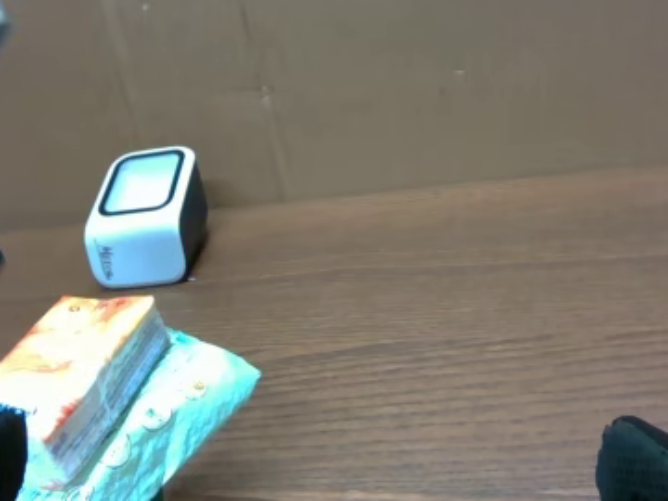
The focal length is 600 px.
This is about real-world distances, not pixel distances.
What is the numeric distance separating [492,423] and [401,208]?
291mm

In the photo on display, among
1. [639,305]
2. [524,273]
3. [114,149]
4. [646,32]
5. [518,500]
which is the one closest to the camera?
[518,500]

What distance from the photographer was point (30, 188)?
2.283ft

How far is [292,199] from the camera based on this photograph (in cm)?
65.5

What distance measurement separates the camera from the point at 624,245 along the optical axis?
18.34 inches

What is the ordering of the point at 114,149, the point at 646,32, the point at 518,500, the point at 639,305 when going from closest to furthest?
1. the point at 518,500
2. the point at 639,305
3. the point at 646,32
4. the point at 114,149

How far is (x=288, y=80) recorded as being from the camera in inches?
23.24

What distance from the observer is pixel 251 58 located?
0.585 meters

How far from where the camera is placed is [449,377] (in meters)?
0.371

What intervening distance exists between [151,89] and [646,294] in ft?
1.608

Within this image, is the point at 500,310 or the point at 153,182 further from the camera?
the point at 153,182

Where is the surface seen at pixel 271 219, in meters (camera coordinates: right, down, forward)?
(-0.064, -0.032, 0.613)

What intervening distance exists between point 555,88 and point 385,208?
195mm

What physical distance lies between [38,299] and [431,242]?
36.0cm

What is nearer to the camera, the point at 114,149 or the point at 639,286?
the point at 639,286

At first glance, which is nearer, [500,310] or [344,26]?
[500,310]

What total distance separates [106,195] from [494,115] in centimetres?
37.4

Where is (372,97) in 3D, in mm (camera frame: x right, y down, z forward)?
(37, -151, 588)

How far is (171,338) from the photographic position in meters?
0.254

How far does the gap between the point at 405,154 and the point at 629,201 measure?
0.210 m

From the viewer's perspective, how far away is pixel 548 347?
0.380 meters

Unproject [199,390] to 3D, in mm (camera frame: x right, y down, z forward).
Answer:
(-53, 55, 236)

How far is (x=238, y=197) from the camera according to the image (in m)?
0.663
